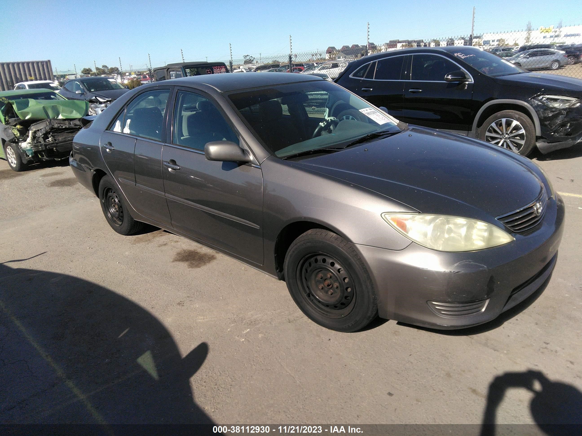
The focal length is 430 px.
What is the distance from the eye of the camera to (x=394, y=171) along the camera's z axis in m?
2.82

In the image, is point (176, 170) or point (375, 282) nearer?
point (375, 282)

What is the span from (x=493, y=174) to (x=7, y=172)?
9390mm

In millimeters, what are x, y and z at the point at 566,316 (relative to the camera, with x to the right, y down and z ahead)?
(1854, 663, 2871)

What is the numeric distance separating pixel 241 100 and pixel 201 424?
7.69ft

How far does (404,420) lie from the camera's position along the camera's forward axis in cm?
218

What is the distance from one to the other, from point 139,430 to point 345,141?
7.84 ft

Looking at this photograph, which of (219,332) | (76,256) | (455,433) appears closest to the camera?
(455,433)

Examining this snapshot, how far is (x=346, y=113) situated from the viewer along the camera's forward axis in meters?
3.81

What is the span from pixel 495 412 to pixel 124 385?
82.6 inches

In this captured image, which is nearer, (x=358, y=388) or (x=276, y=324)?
(x=358, y=388)

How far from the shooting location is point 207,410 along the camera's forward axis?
2348mm

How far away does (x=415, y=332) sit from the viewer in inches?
112

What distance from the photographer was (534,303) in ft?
9.95

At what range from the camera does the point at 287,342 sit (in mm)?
2861

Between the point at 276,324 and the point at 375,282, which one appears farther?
the point at 276,324

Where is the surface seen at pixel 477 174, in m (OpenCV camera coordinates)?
(1.25, -0.29, 2.87)

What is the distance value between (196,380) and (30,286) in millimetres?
2294

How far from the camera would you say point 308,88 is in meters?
3.89

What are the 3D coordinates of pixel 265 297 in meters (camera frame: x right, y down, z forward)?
(-0.20, 0.64, 3.43)

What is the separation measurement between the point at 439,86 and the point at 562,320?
15.8 ft

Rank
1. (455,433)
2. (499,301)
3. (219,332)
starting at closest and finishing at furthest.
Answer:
1. (455,433)
2. (499,301)
3. (219,332)

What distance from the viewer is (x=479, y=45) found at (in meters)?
25.5
